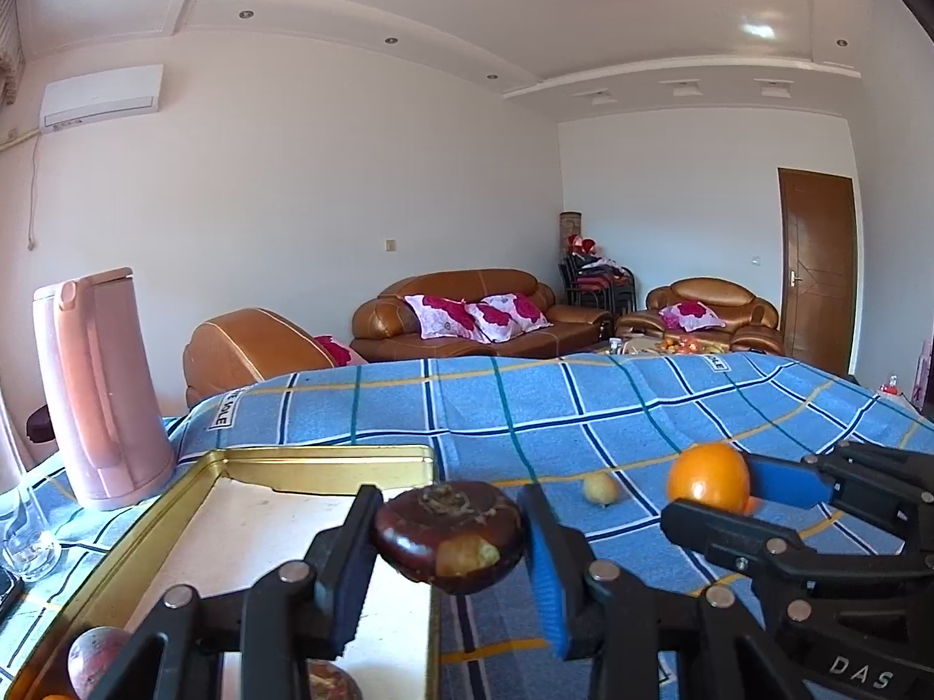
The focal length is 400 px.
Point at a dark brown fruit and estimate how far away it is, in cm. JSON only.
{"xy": [455, 535], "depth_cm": 9.1}
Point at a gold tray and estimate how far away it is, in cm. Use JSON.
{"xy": [270, 465], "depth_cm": 30.6}
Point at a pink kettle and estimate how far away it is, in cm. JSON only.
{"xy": [107, 423], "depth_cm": 25.8}
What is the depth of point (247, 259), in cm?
216.1
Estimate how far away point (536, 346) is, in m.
2.678
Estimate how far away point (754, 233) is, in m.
2.896
